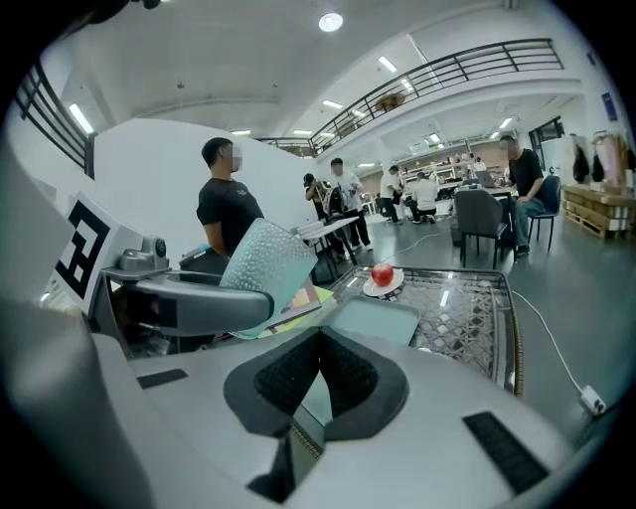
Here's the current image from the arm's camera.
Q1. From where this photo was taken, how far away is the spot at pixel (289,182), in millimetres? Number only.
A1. 2621

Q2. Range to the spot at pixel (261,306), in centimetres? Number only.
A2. 10.3

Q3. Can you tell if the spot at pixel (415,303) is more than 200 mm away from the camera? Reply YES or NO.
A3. YES

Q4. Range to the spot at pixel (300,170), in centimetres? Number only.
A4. 285.7

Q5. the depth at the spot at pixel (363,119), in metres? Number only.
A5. 3.289

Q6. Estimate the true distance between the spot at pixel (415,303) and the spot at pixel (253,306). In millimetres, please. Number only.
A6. 443

